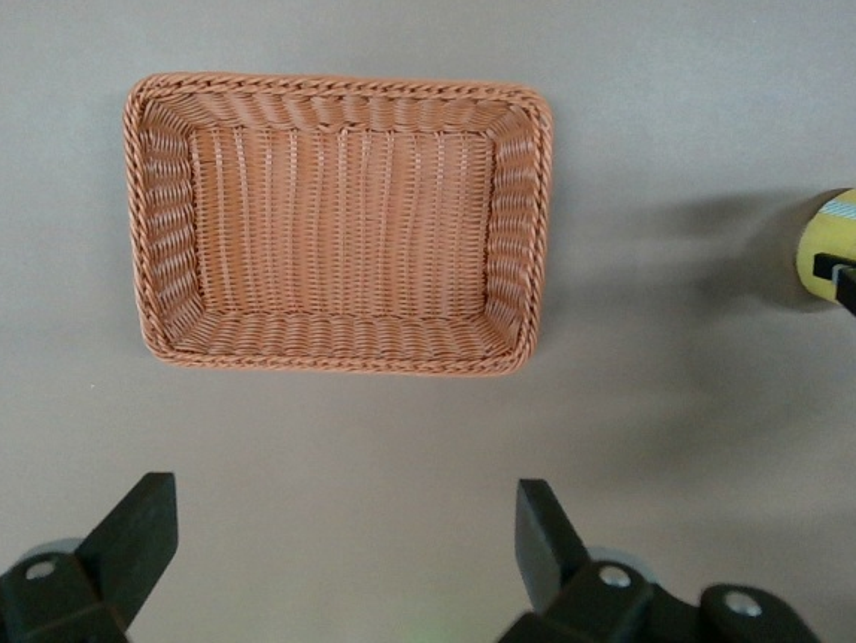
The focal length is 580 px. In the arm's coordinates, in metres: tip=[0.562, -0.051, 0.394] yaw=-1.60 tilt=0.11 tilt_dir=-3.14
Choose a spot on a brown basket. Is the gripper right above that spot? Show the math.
Brown basket: at (327, 221)
Where the gripper would land: (370, 275)
Offset right in the image: about -0.039 m
Offset up in the image: about 0.052 m
Image right, in the arm's axes = (cos(yaw), sin(yaw)) = (cos(-1.60), sin(-1.60)) = (-0.029, -1.000)
Image up, in the arm's axes = (-sin(yaw), cos(yaw)) = (1.000, -0.029)
Move = offset right * image right + offset up * image up = -0.039 * (-0.029, -1.000) + 0.052 * (1.000, -0.029) = (0.053, 0.037) m
New position = tip + move = (0.562, -0.051) + (0.053, 0.037) = (0.615, -0.014) m
Distance to move = sqrt(0.053^2 + 0.037^2) = 0.065 m
Lined up (within 0.02 m)? 0.065 >= 0.02, so no
